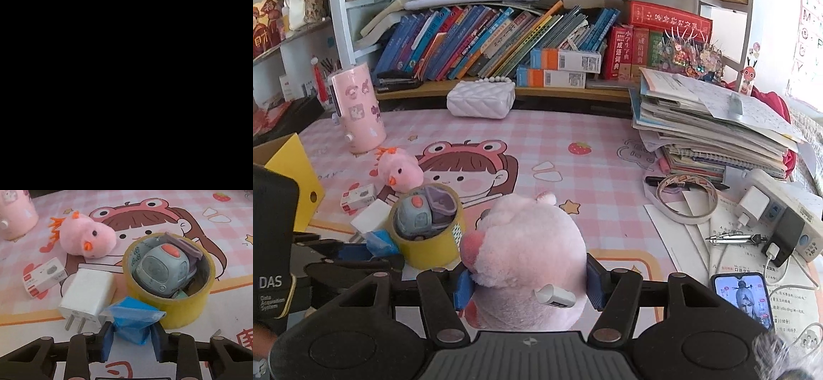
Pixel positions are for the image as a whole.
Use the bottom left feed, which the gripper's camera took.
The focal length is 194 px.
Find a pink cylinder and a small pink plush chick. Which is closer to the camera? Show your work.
Pink cylinder: at (6, 194), depth: about 24.6 cm
Small pink plush chick: at (87, 238), depth: about 21.4 cm
Depths: 21.4 < 24.6
Answer: small pink plush chick
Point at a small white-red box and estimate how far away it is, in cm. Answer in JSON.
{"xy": [44, 277], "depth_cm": 20.9}
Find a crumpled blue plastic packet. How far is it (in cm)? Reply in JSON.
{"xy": [133, 320], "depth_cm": 12.8}
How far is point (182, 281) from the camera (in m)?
0.151
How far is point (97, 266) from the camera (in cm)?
23.3
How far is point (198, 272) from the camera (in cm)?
17.3
